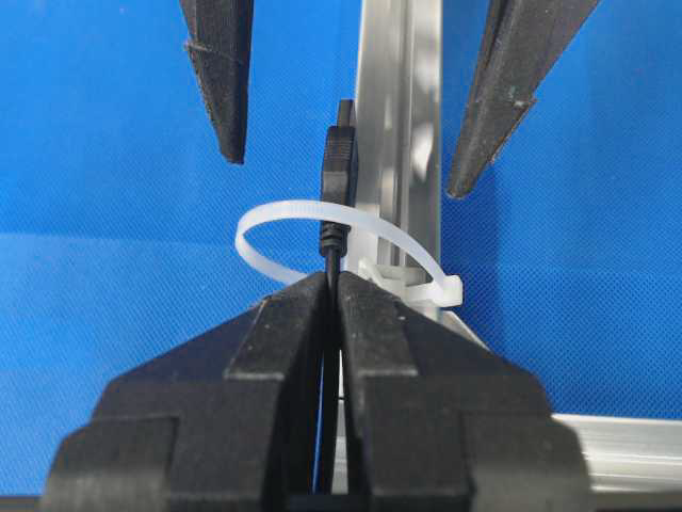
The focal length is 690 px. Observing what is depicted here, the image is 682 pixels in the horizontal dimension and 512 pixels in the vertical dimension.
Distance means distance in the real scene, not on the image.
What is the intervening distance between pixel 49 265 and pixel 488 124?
172 millimetres

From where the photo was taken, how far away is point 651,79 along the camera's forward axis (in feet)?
0.879

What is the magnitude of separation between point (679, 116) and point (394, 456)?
0.776 feet

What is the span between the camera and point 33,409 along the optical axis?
0.218m

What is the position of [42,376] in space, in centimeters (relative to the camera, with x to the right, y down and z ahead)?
(-9.5, 3.5, 22.3)

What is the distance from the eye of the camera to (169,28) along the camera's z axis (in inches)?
11.35

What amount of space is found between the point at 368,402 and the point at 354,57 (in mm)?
223

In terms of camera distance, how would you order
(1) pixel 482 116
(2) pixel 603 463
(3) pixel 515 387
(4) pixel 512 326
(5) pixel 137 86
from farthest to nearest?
(5) pixel 137 86
(4) pixel 512 326
(2) pixel 603 463
(1) pixel 482 116
(3) pixel 515 387

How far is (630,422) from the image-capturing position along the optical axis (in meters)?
0.184

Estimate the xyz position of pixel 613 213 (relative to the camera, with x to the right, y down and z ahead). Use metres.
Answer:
(0.097, -0.018, 0.242)

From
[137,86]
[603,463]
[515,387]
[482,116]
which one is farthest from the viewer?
[137,86]

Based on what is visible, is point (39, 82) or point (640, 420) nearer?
point (640, 420)

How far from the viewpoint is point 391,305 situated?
4.80 inches

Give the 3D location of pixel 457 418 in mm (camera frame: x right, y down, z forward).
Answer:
(13, 17, 77)

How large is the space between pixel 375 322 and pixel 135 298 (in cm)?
14.4

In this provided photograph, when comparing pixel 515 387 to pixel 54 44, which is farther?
pixel 54 44

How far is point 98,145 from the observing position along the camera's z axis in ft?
0.863

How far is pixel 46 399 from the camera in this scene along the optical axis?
219 millimetres

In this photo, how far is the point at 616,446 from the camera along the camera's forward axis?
0.183 meters

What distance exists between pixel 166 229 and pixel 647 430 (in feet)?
0.543

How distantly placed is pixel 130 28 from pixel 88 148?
61 millimetres

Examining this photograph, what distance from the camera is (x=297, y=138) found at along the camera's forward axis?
0.858ft

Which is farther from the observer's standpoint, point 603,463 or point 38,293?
point 38,293
